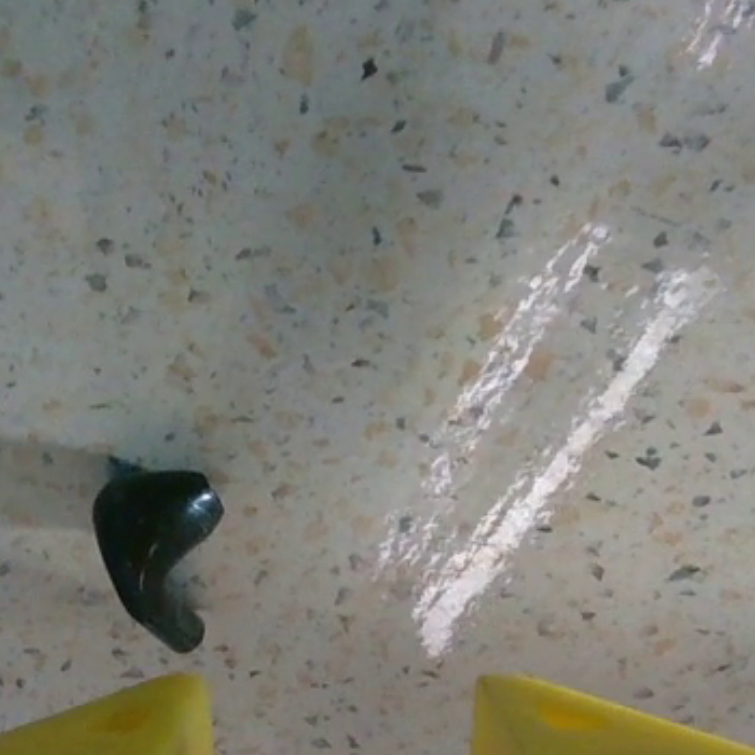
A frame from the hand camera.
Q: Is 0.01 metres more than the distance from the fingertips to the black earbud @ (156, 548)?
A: No.
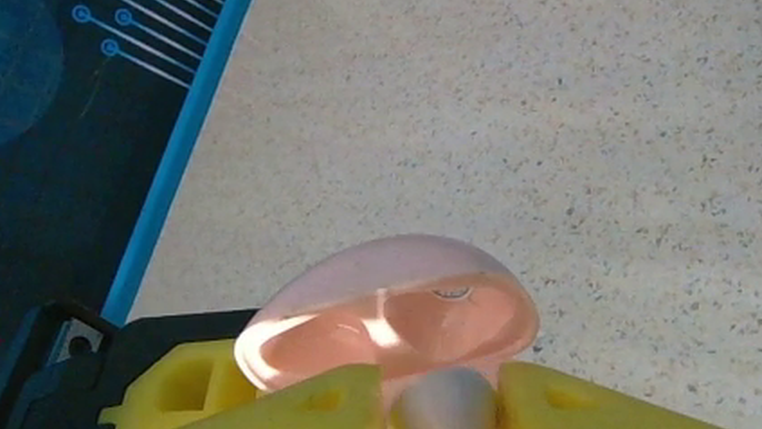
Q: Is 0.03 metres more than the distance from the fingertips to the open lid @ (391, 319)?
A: Yes.
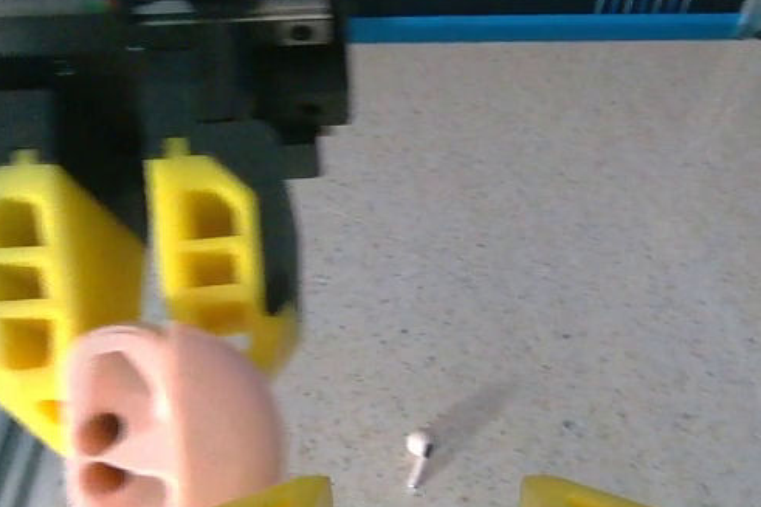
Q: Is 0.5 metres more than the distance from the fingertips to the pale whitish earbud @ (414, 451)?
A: Yes.
